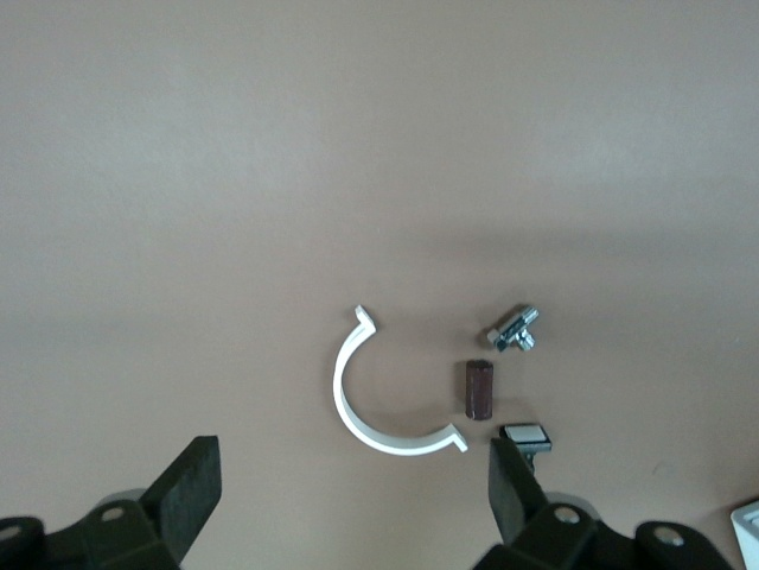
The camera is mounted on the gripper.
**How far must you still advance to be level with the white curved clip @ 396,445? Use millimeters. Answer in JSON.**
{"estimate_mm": 336}

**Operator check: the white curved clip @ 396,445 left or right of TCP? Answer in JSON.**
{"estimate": "right"}

